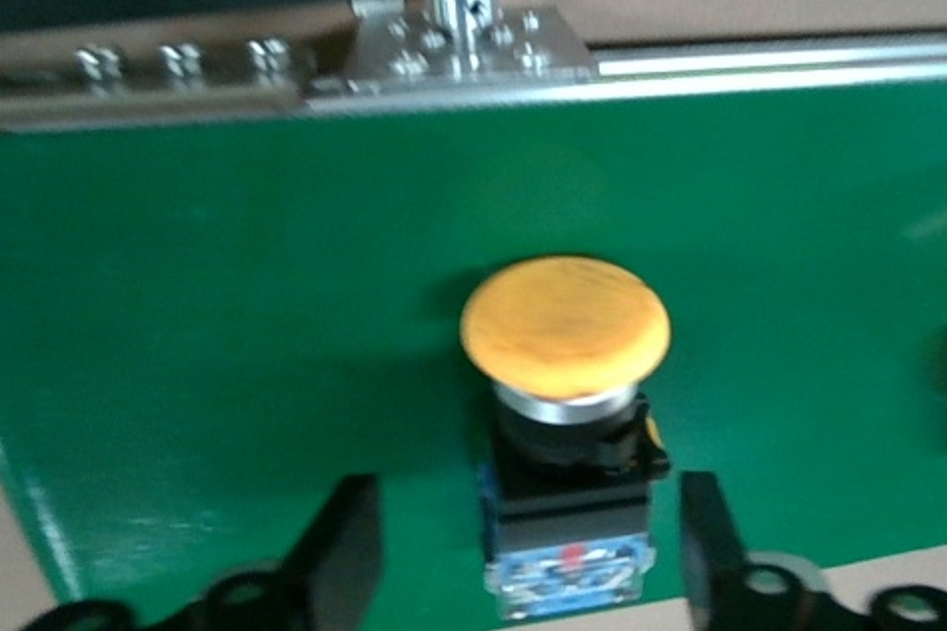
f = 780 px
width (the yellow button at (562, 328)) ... 3 centimetres
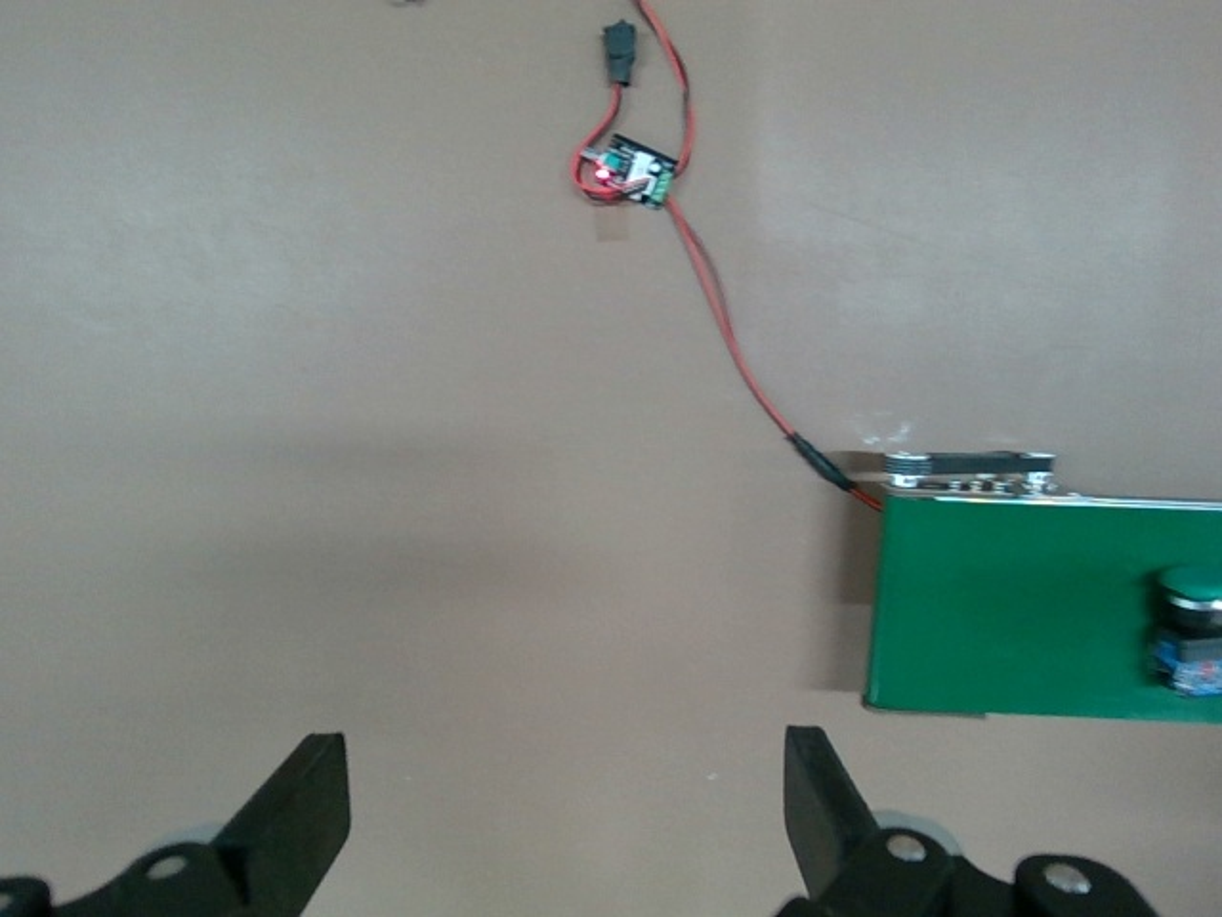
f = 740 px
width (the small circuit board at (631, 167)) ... 3 centimetres
